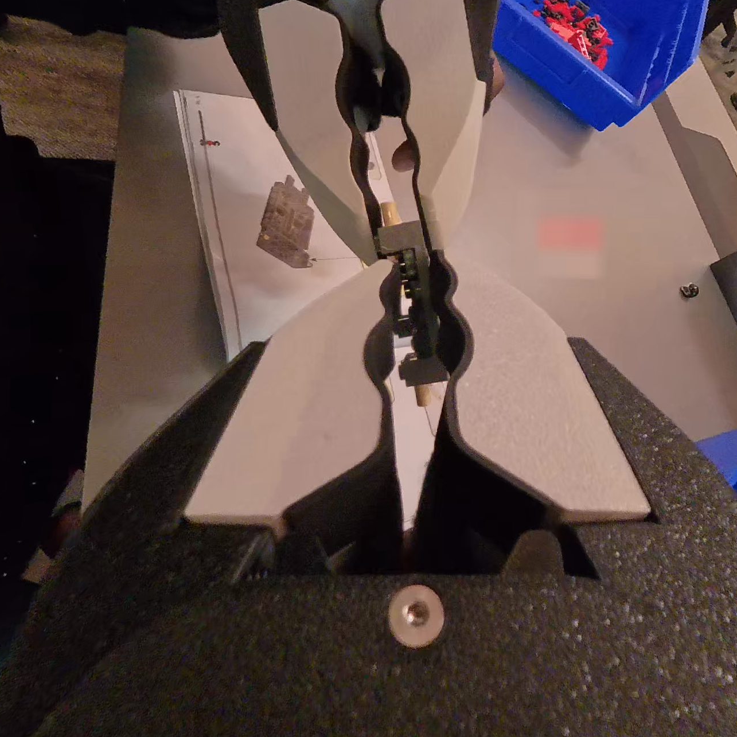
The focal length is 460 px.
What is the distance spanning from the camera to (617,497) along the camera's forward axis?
6.5 cm

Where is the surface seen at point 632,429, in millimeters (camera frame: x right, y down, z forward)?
(43, 9, 73)

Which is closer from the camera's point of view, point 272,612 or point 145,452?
point 272,612

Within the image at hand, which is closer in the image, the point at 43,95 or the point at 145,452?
the point at 145,452

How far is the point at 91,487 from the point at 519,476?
20.7 cm

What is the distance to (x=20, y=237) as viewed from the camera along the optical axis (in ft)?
0.81

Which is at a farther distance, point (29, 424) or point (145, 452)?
point (29, 424)

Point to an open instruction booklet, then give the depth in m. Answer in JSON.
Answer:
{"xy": [237, 223], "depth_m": 0.272}

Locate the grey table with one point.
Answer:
(618,175)

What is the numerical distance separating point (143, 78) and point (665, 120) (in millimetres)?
576

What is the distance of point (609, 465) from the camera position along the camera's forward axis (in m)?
0.07

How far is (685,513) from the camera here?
6.2cm

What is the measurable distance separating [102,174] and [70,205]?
0.128ft

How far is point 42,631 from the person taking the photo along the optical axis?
0.06 metres

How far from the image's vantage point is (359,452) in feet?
0.25

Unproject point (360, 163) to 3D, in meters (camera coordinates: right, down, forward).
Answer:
(-0.002, -0.069, 0.146)

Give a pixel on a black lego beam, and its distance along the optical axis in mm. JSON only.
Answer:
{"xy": [417, 312], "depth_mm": 141}

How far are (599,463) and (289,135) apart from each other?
5.15 inches

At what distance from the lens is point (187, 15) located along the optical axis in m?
0.24

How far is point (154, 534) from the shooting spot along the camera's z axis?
70 millimetres
